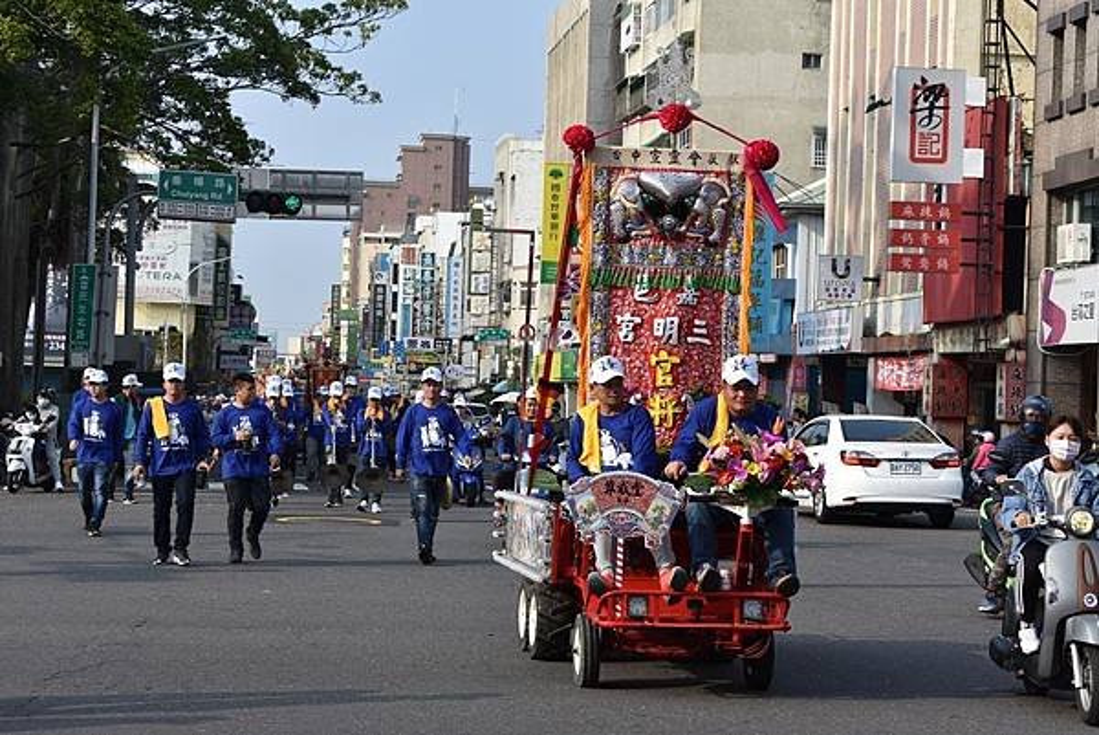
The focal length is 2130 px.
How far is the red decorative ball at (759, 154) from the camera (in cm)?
1471.9
